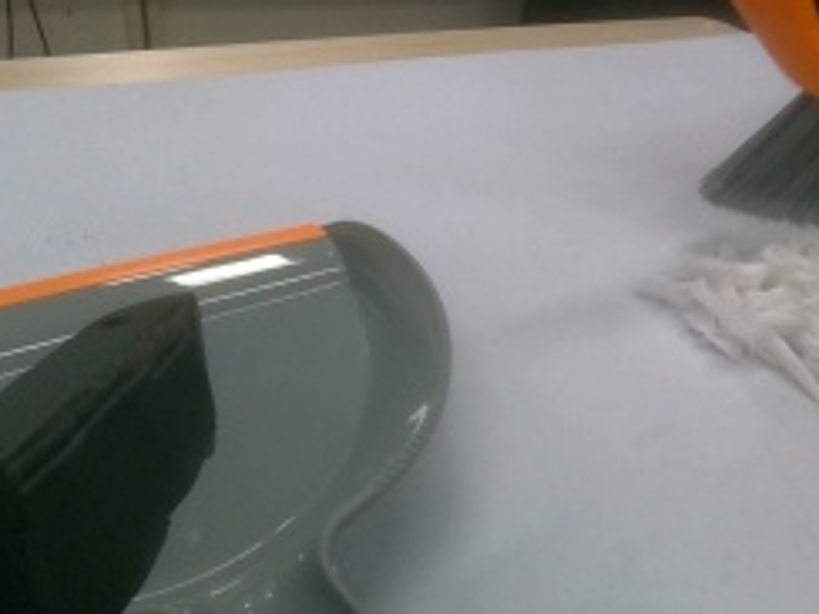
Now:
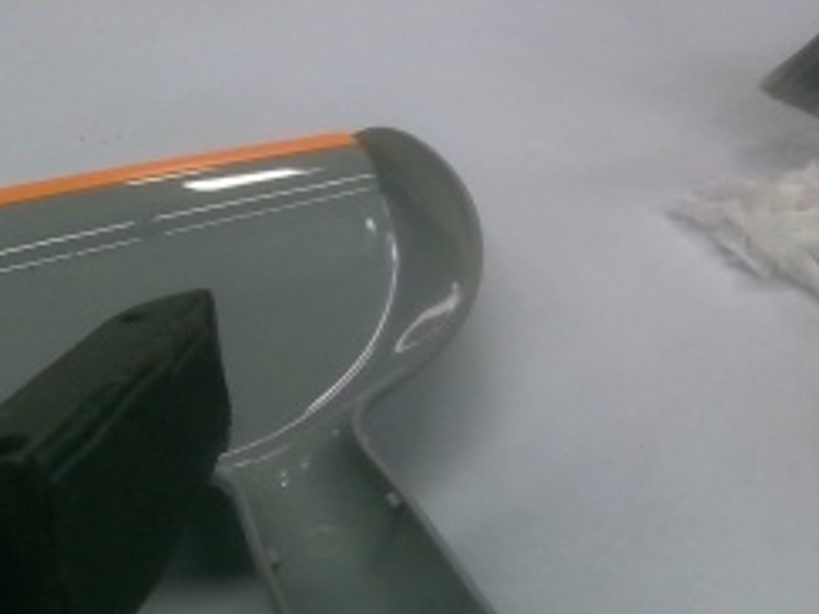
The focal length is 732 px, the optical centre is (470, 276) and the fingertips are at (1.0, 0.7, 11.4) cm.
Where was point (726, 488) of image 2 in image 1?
[706, 587]
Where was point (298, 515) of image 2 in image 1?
out of view
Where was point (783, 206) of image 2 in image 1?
[748, 286]
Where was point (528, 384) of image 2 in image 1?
[502, 484]
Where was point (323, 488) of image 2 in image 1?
out of view
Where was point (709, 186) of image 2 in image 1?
[675, 266]
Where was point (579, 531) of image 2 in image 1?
out of view
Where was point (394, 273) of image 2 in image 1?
[366, 371]
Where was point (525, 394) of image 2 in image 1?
[499, 496]
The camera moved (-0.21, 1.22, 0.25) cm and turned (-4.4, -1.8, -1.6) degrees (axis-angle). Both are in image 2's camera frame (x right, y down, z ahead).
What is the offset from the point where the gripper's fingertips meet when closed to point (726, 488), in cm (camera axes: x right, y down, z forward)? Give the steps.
Same point in image 1: (706, 587)
Lens distortion: small
Without the rotation = (706, 587) rotated by (4.4, 1.8, 1.6) degrees = (716, 532)
Disparity in y = 532 - 488 = 44 px
Pixels from centre = 532 - 276 = 256 px
Depth = (focal length × move down - pixels from centre × move ahead) / disparity = (732 × 1.22 - 256 × 0.25) / 44 = (893.04 - 64) / 44 = 829.04 / 44 = 18.8 cm
Right of the camera = (x - centre x) × depth / focal length = (726 - 470) × 18.8 / 732 = 6.6 cm
Down from the camera = (y - centre y) × depth / focal length = (488 - 276) × 18.8 / 732 = 5.4 cm
From the fingertips = (right, down, depth) - fingertips = (6.6, 5.4, 18.8) - (1.0, 0.7, 11.4) = (5.6, 4.7, 7.4) cm
Between the fingers? no
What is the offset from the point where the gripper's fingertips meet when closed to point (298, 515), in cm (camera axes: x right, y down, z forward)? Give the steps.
Same point in image 1: out of view, so can't triangulate
Estimated depth ≈ 15.4 cm
Right of the camera = (x - centre x) × depth / focal length = (298 - 470) × 15.4 / 732 = -3.6 cm
Down from the camera = (y - centre y) × depth / focal length = (515 - 276) × 15.4 / 732 = 5.0 cm
From the fingertips = (right, down, depth) - fingertips = (-3.6, 5.0, 15.4) - (1.0, 0.7, 11.4) = (-4.6, 4.3, 4.0) cm
Between the fingers? no
